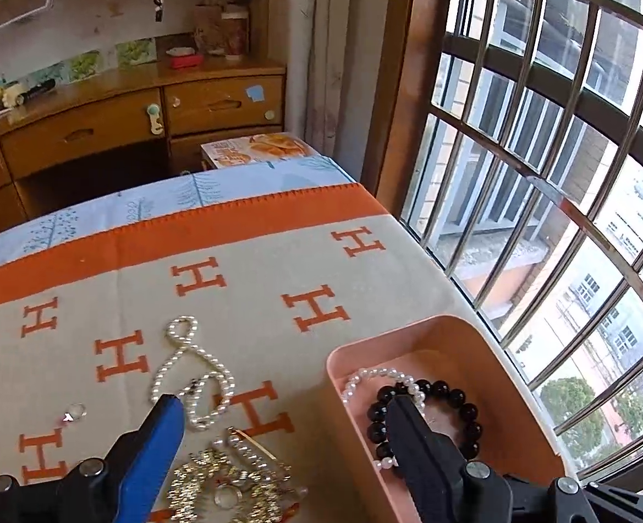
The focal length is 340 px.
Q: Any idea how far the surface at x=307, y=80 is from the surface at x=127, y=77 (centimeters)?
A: 54.5cm.
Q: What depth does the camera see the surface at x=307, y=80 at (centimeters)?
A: 88.1cm.
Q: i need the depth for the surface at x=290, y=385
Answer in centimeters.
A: 23.8cm.
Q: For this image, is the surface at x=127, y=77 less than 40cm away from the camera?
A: Nope.
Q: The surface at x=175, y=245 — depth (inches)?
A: 13.3in.
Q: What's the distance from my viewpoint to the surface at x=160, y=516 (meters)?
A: 0.150m.
